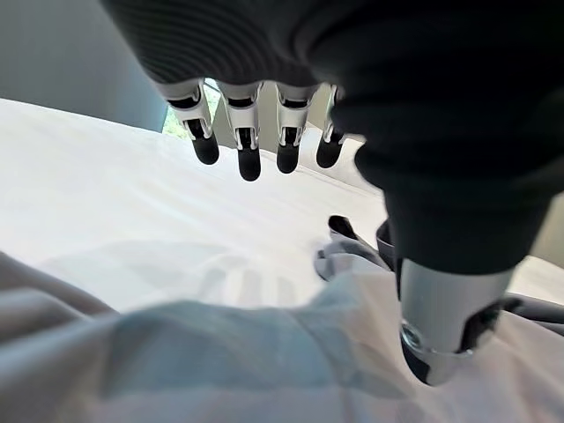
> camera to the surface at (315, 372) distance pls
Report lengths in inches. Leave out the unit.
6.4
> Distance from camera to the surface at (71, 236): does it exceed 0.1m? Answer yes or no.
yes
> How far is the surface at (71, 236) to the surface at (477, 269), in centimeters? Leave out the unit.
28.3
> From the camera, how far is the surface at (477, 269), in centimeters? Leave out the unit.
7.2
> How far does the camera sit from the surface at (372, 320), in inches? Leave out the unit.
7.5
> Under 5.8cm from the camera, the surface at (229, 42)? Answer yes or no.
no
